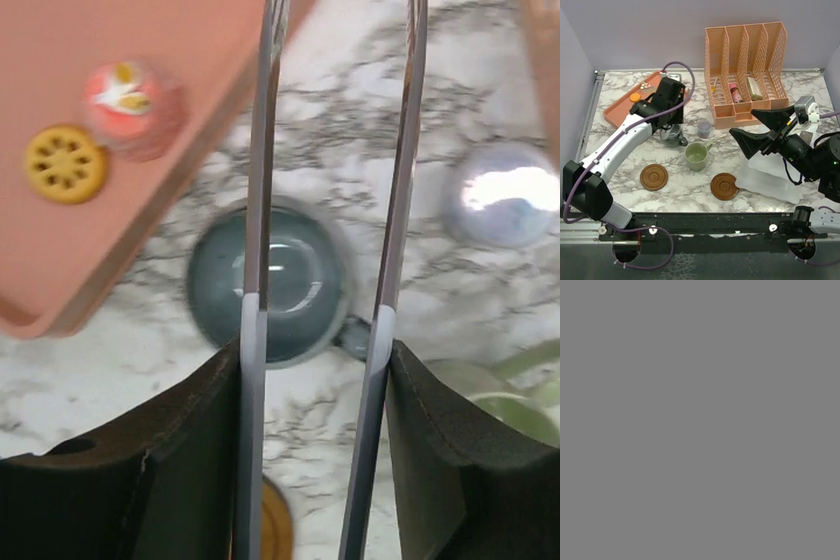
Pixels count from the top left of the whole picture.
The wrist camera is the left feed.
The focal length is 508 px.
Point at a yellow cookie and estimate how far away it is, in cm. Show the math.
Position in the image: (65, 163)
Edges: (35, 136), (95, 193)
Span in pixels = sqrt((95 - 35)^2 + (193 - 136)^2) = 83 px
Actual span ≈ 4.6 cm
Distance from the camera = focal length * actual span / span in pixels = 508 * 4.6 / 83 = 28.2 cm
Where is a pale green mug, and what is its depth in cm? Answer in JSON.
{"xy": [496, 398], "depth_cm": 26.0}
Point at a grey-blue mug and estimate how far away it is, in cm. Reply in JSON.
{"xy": [310, 286], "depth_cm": 25.4}
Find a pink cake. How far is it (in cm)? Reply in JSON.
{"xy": [134, 98], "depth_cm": 26.7}
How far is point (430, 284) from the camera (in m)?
0.34
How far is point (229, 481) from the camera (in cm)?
11.3
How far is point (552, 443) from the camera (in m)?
0.26
